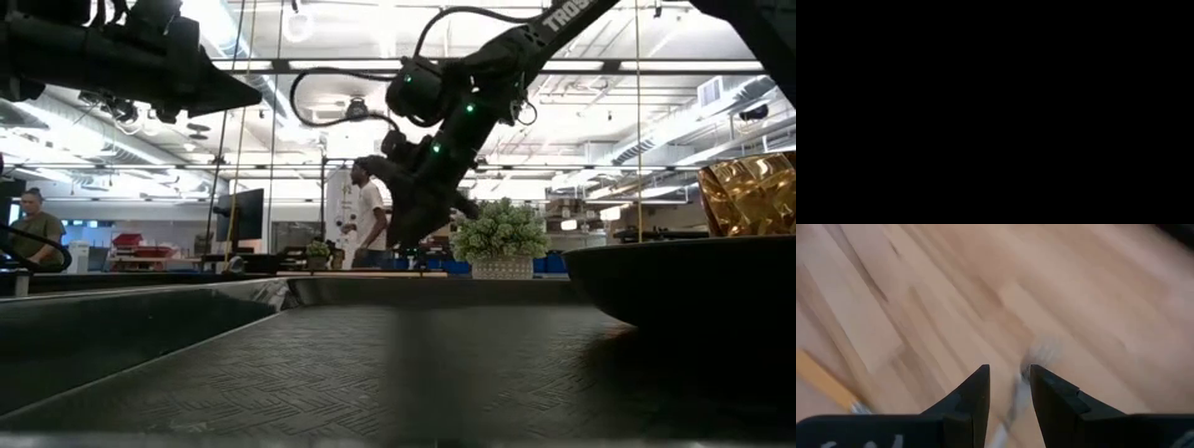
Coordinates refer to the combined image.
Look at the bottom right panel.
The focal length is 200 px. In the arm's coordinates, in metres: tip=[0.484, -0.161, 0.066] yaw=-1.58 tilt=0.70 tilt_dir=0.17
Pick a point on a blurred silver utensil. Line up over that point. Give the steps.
Blurred silver utensil: pixel (1038, 357)
Spot straight below the gripper: (1017, 384)
Gap right in the image ≈ 0.019 m
Gap up in the image ≈ 0.023 m
Image right, in the arm's axes = (cos(yaw), sin(yaw)) = (cos(-1.58), sin(-1.58)) = (-0.009, -1.000)
Image up, in the arm's axes = (-sin(yaw), cos(yaw)) = (1.000, -0.009)
Move = gap right · image right + gap up · image up = 0.019 · (-0.009, -1.000) + 0.023 · (1.000, -0.009) = (0.023, -0.019) m
Goal = tip + move = (0.484, -0.161) + (0.023, -0.019) = (0.507, -0.180) m
Length of the move = √(0.023² + (-0.019)²) = 0.030 m
Lined up already (within 0.02 m)? 0.030 ≥ 0.02, so no
